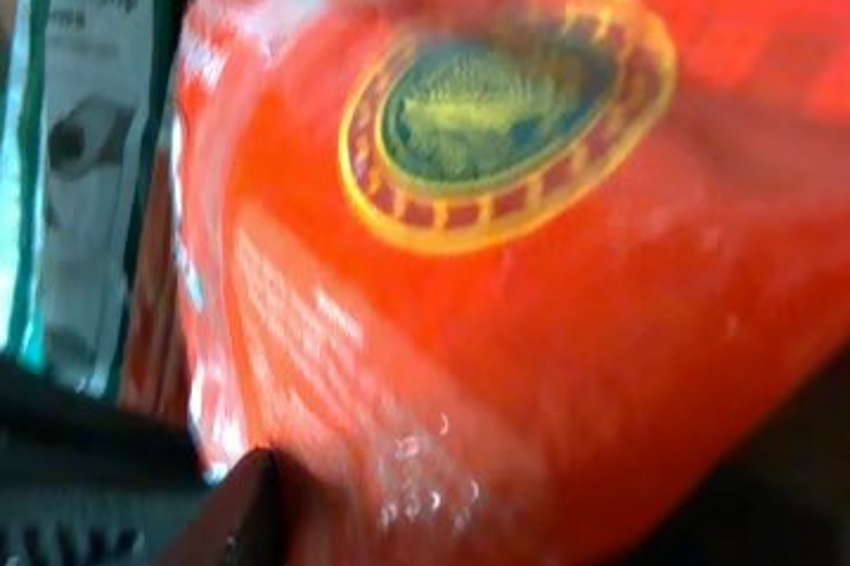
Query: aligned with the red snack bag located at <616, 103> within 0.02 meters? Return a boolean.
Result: False
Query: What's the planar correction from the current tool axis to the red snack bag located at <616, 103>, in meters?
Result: 0.023 meters right and 0.049 meters up.
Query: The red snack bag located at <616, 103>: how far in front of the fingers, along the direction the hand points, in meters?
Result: 0.010 meters.
